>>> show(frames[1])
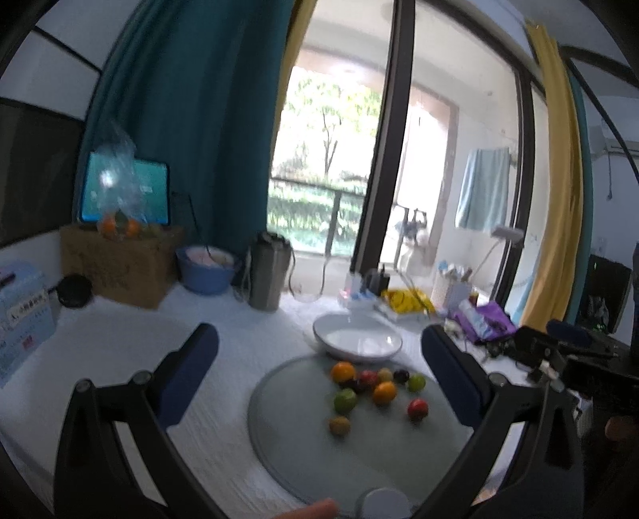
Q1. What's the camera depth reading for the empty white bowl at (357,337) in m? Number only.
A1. 0.483

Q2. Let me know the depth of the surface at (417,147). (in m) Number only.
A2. 2.059

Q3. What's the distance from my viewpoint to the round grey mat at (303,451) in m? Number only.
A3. 0.204

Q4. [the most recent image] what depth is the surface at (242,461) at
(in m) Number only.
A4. 0.176

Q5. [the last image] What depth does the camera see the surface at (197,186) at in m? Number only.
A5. 0.582

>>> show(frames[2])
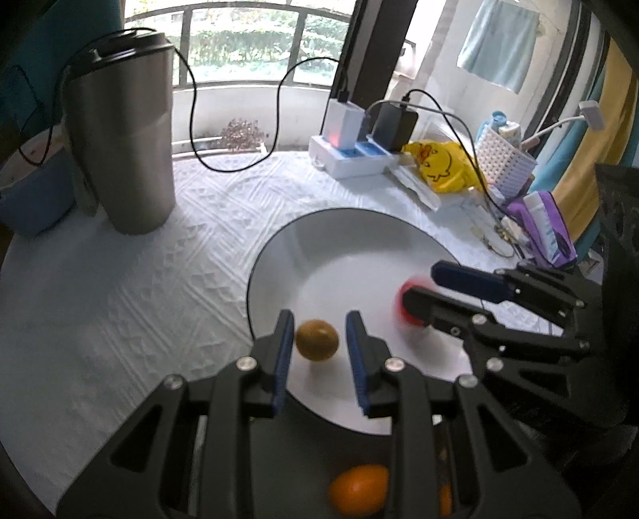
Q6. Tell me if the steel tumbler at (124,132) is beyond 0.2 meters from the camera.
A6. No

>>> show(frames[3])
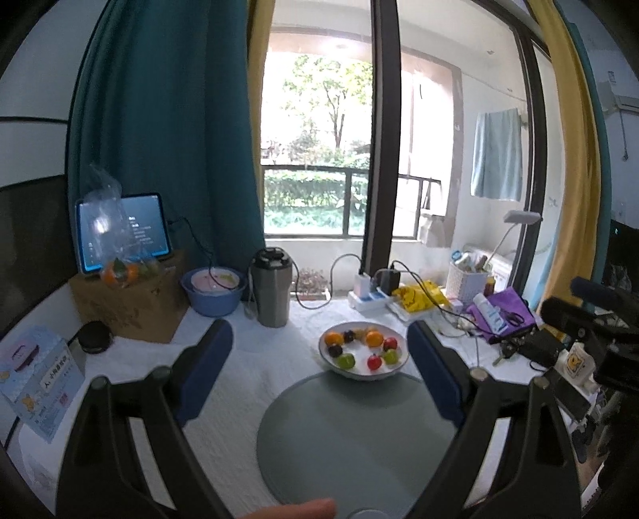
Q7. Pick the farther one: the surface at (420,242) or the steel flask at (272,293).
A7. surface at (420,242)

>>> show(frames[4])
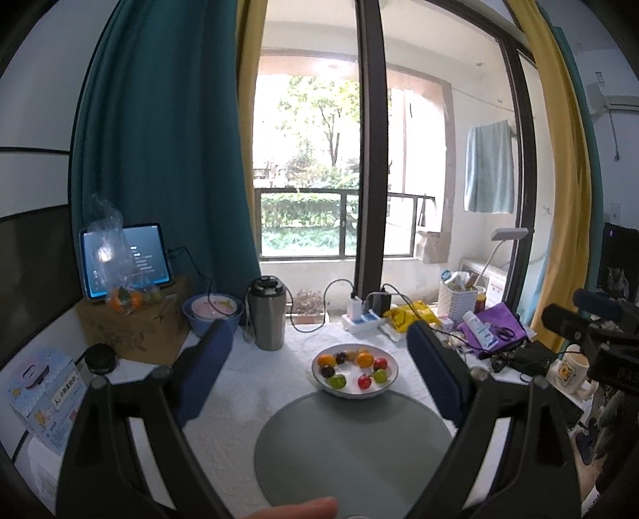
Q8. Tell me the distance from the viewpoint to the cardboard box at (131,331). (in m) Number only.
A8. 0.394

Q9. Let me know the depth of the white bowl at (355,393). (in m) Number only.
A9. 0.409

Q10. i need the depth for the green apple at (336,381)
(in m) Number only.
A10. 0.417

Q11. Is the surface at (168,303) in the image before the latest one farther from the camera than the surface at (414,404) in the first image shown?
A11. Yes

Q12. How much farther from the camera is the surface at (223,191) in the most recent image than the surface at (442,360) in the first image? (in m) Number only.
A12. 0.415

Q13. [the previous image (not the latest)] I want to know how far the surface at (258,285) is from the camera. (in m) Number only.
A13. 0.501

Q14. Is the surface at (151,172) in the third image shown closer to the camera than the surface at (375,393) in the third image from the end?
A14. No

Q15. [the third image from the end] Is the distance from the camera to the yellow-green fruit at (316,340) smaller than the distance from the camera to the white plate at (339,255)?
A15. Yes

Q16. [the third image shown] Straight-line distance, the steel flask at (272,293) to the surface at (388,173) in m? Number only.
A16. 0.450

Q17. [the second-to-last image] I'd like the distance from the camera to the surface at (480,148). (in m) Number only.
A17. 1.400

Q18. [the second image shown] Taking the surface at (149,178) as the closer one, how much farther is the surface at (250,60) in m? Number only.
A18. 1.093

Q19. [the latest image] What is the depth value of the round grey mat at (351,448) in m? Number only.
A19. 0.292

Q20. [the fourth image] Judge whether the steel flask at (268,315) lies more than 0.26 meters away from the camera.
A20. Yes

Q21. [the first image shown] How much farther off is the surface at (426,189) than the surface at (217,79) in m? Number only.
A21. 1.689

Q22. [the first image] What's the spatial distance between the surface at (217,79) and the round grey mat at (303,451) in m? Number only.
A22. 0.770

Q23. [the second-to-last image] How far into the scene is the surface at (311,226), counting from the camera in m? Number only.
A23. 2.116

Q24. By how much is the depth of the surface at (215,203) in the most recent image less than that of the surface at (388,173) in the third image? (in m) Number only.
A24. 0.107

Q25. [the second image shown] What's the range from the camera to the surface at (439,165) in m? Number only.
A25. 0.266

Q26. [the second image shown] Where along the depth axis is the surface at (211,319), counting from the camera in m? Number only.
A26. 0.150

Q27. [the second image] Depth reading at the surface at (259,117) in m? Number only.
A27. 1.478

